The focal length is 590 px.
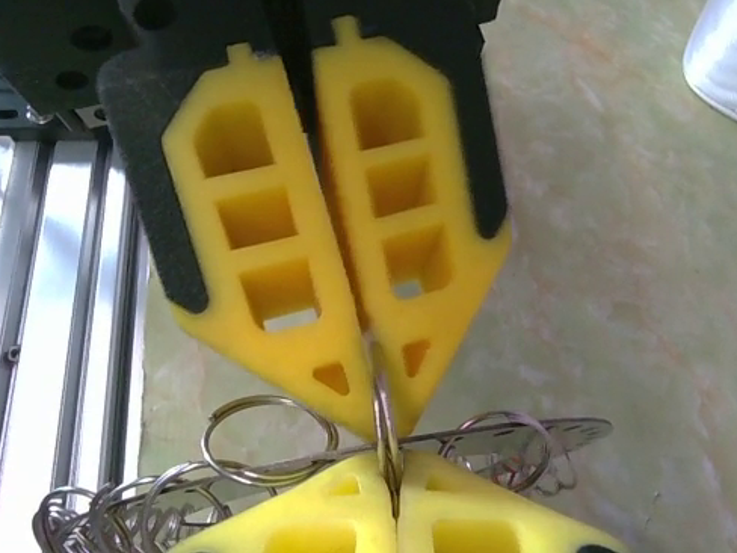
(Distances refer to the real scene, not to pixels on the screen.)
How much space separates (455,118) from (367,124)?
0.048 feet

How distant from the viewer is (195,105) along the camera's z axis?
8.6 centimetres

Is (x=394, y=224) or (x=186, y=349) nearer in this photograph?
(x=394, y=224)

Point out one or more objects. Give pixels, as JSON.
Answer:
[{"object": "keyring", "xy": [382, 420]}]

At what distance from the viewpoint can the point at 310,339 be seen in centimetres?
9.0

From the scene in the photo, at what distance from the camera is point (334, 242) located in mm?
90

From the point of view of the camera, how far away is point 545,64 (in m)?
0.38

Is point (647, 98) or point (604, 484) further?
point (647, 98)

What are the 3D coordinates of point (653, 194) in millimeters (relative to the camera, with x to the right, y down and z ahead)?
(170, -49, 343)

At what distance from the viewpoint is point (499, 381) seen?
11.13 inches

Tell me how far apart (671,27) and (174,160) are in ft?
1.46

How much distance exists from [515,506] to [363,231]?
4.4 cm

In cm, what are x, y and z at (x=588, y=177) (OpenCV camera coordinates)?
(13.0, -5.9, 34.3)

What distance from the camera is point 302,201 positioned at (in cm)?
8.9

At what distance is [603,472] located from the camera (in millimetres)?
268

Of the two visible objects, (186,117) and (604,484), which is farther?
(604,484)

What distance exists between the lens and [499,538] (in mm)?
73

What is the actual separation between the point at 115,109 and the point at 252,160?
0.02 meters
